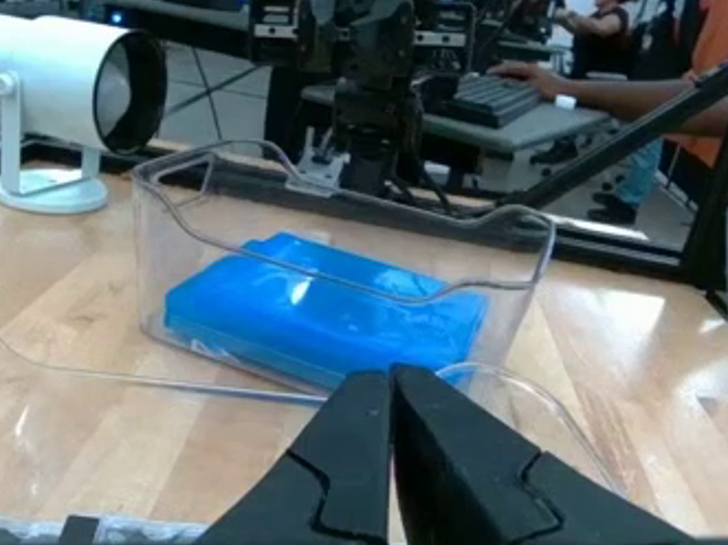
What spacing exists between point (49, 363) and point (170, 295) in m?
0.088

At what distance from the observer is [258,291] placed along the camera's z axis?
0.465m

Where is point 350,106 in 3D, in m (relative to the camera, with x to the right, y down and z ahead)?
(-0.015, -0.172, 0.735)

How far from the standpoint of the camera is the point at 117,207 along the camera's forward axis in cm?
69.3

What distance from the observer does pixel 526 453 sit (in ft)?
0.250

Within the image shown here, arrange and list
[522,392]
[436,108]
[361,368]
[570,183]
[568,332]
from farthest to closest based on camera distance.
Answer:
1. [436,108]
2. [570,183]
3. [568,332]
4. [522,392]
5. [361,368]

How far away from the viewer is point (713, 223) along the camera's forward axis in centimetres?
78.0

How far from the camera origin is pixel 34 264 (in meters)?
0.544

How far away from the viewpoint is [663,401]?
53.8cm

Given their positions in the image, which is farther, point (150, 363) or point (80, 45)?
point (80, 45)

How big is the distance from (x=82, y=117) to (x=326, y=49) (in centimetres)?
21.6

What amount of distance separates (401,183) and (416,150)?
0.039 meters

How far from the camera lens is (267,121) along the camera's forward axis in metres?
1.195

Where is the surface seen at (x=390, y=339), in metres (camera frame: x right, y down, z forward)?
(0.015, 0.042, 0.449)

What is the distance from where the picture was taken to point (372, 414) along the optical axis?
0.286 ft

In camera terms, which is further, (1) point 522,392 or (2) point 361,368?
(1) point 522,392

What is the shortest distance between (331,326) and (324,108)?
735mm

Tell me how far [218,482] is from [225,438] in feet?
0.124

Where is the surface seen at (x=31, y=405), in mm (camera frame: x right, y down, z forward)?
(-185, 74, 384)

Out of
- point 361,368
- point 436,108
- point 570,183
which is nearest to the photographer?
point 361,368

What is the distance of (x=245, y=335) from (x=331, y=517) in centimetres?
39.6

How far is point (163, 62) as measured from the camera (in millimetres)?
664

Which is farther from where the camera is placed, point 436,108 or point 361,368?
point 436,108
